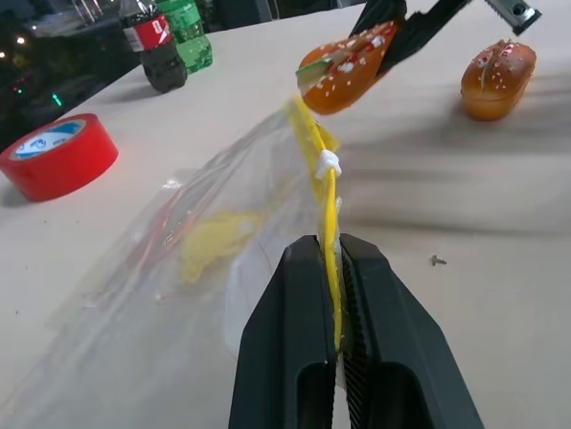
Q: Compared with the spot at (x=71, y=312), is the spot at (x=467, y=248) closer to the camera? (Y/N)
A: Y
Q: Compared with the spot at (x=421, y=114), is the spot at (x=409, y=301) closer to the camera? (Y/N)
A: Y
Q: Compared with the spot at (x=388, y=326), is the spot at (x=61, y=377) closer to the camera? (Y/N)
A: N
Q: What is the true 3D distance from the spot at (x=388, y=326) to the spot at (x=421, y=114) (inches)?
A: It's about 10.9 inches.
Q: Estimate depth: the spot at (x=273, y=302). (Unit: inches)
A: It's 2.8 inches away.
